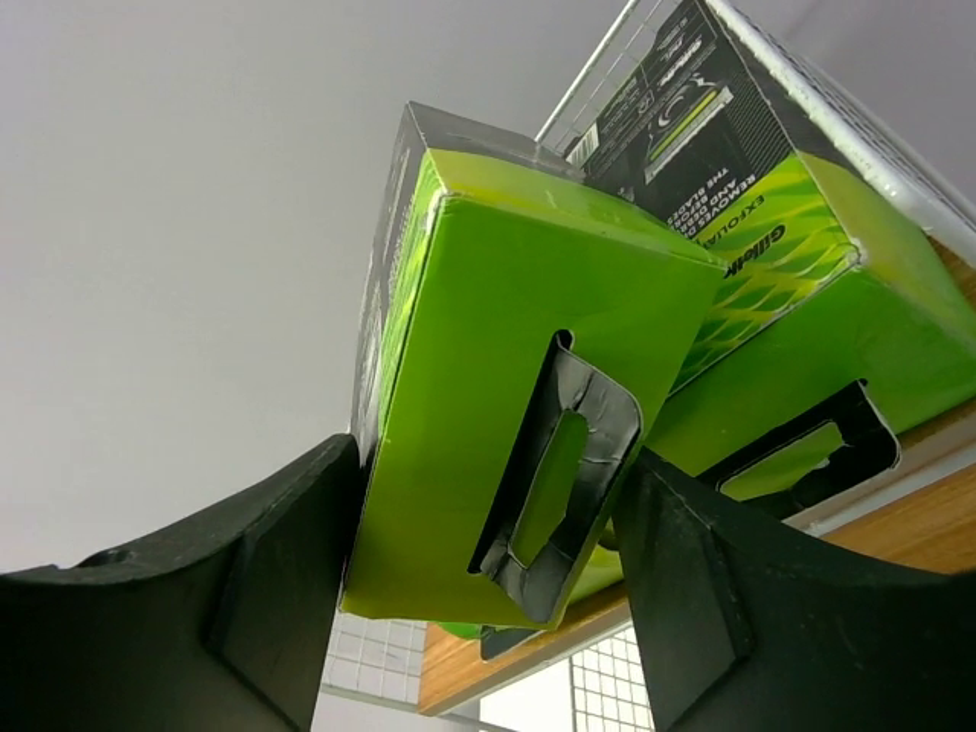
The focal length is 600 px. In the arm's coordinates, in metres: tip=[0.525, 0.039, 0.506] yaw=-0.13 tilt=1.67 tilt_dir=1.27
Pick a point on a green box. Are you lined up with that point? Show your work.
Green box: pixel (499, 255)
Where the gripper would land if lowered straight down: (574, 482)
Gap right in the image ~ 0.053 m, after correcting for the viewing angle (in raw pixels, the point is left of the landing spot)
Gap up in the image ~ -0.015 m, after correcting for the viewing angle (in raw pixels, the point is above the landing spot)
Image right, in the arm's axes = (cos(yaw), sin(yaw)) = (cos(-0.13), sin(-0.13)) = (0.992, -0.130)
Image up, in the arm's axes = (-sin(yaw), cos(yaw)) = (0.130, 0.992)
Move = gap right * image right + gap up * image up = 0.053 * (0.992, -0.130) + (-0.015) * (0.130, 0.992) = (0.051, -0.022) m
New position = tip + move = (0.525, 0.039) + (0.051, -0.022) = (0.576, 0.017) m
Length of the move = sqrt(0.051**2 + (-0.022)**2) = 0.056 m
Lined up (within 0.02 m)? 0.056 >= 0.02, so no
